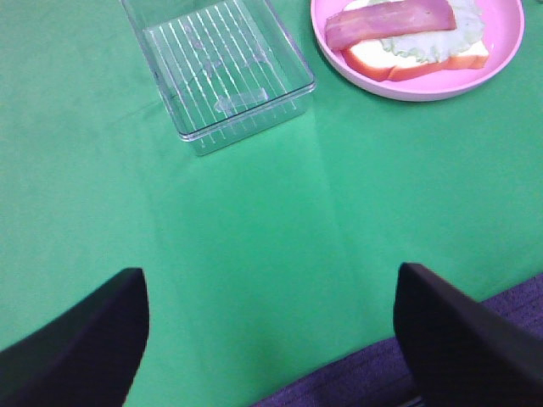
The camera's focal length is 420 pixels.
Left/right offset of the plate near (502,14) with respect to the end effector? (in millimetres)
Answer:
Right 246 millimetres.
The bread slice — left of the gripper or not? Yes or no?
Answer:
No.
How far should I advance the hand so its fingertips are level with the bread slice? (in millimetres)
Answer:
Approx. 331 millimetres.
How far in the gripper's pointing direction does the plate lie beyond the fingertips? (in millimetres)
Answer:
Approx. 366 millimetres.
